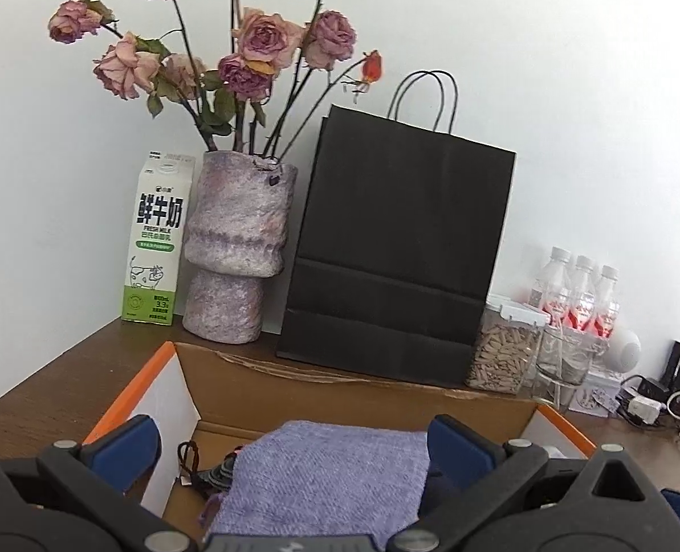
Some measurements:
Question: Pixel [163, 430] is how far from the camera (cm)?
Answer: Close to 23.9 cm.

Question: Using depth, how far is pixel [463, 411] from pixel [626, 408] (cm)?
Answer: That's roughly 47.3 cm.

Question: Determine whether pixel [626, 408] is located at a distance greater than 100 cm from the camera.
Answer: No

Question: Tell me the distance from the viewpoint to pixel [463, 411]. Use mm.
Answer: Depth: 338 mm.

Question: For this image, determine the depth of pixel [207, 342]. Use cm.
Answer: Depth: 52.6 cm.

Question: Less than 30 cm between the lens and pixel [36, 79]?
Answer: No

